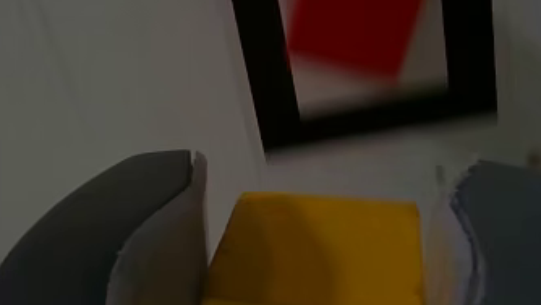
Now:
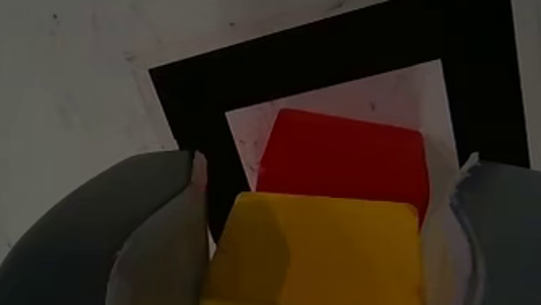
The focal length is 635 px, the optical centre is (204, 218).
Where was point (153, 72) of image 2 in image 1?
out of view
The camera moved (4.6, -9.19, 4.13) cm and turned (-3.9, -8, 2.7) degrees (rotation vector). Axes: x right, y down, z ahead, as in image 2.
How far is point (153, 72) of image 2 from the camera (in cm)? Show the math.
Same point in image 1: out of view, so can't triangulate
Depth by eye ≈ 18.7 cm
